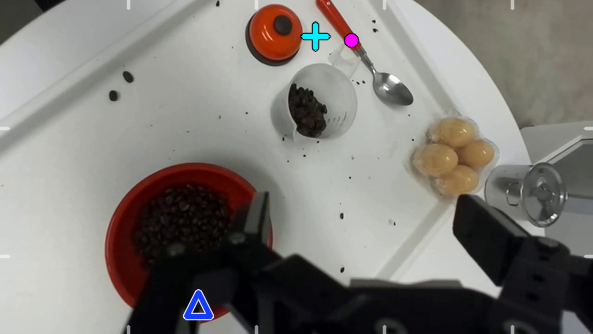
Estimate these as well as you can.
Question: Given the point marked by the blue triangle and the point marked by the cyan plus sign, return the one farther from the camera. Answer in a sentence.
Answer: Of the two, the point marked by the blue triangle and the point marked by the cyan plus sign, the farther is the point marked by the cyan plus sign.

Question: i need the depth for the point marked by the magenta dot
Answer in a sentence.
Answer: The point marked by the magenta dot appears at a camera distance of 462 millimeters.

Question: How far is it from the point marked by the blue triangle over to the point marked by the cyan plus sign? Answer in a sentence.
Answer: The distance separating the point marked by the blue triangle and the point marked by the cyan plus sign is roughly 408 millimeters.

